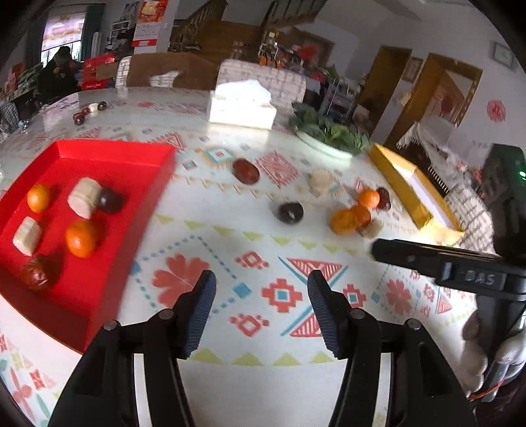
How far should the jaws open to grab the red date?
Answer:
3 cm
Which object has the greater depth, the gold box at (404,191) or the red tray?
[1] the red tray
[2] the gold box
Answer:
2
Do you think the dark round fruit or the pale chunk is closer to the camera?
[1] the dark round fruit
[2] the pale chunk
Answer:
1
